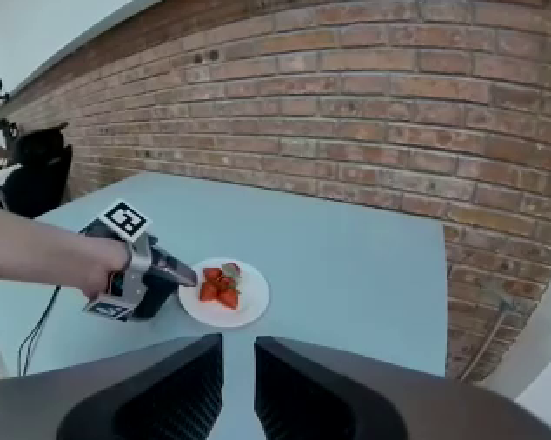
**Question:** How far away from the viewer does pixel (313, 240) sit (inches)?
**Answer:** It's 23.6 inches away.

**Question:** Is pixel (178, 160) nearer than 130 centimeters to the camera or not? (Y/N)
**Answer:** Y

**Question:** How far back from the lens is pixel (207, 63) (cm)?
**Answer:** 76.3 centimeters or so.

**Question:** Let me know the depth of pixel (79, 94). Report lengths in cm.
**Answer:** Close to 120.1 centimeters.

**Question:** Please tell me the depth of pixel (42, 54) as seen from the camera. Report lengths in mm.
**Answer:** Depth: 1003 millimeters.

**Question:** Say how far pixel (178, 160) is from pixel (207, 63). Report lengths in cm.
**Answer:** It comes to 41.9 centimeters.

